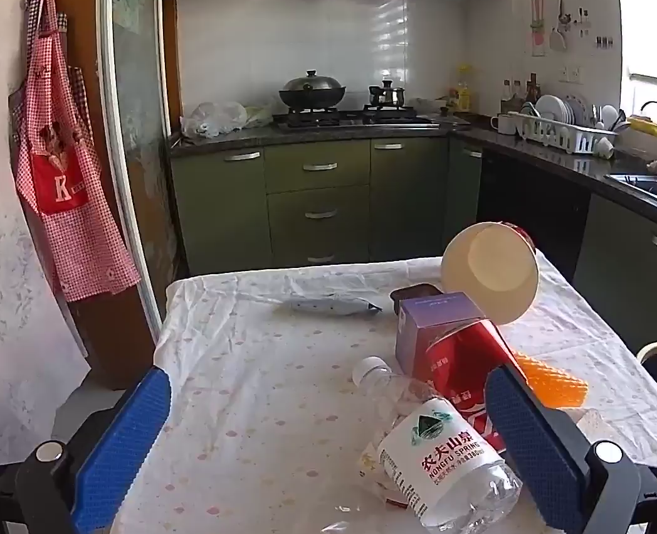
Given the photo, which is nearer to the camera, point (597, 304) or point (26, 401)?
point (26, 401)

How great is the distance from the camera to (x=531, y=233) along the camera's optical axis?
124.1cm

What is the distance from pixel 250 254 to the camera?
1720 millimetres

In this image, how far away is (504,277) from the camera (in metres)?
0.43

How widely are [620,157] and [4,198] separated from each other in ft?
6.79

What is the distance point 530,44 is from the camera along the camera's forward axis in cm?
156.6

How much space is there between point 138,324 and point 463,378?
1087mm

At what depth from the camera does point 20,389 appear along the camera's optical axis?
69.6 centimetres

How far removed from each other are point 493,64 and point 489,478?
7.311ft

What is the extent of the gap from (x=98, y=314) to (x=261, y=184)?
852 mm

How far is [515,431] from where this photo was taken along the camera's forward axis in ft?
0.27

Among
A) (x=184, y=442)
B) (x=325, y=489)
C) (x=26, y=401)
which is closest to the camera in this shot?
(x=325, y=489)

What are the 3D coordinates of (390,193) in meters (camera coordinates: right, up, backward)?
(0.284, 0.337, -1.738)

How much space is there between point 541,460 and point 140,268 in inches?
43.68

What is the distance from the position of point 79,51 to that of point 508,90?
6.200 ft

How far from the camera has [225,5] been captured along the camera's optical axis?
1637 mm

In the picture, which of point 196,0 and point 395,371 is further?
point 196,0

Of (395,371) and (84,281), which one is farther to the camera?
(84,281)

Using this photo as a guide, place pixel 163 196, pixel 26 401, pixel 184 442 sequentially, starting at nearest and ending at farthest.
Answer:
pixel 184 442 < pixel 26 401 < pixel 163 196

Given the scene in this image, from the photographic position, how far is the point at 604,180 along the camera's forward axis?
885mm

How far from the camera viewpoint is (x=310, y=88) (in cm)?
159.7

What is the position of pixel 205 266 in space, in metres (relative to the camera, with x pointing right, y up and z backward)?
(-0.561, 0.003, -1.700)

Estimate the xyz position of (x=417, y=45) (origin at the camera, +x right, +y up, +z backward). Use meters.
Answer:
(0.523, 1.290, -1.947)
